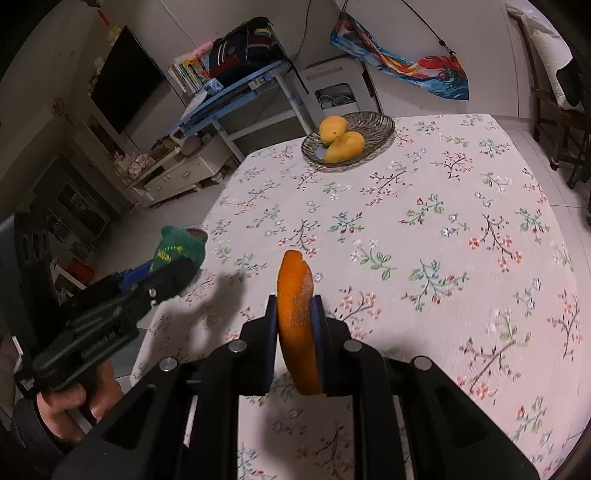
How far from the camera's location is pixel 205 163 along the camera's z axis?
4.668 feet

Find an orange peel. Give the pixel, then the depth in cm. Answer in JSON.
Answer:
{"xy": [297, 314], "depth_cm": 10.3}

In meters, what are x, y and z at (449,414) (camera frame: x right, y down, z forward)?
(0.046, 0.050, 0.042)

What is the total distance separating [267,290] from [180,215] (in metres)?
1.708

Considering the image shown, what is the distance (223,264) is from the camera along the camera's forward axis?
0.281 meters

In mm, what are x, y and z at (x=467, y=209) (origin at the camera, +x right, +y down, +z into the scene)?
(163, -36, 168)

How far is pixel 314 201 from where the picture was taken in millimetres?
277

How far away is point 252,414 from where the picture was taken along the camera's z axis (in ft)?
0.489

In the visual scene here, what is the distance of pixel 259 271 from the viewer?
0.246 metres

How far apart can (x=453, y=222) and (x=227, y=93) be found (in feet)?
3.502

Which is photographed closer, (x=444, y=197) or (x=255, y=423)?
(x=255, y=423)

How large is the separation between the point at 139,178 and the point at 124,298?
7.845 ft

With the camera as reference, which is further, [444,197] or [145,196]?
[145,196]

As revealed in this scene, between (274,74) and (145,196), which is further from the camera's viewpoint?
(145,196)

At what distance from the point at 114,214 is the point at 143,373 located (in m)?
4.951

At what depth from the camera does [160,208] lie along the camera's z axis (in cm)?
208.4

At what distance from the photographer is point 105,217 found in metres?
3.526

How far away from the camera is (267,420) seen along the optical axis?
142 millimetres
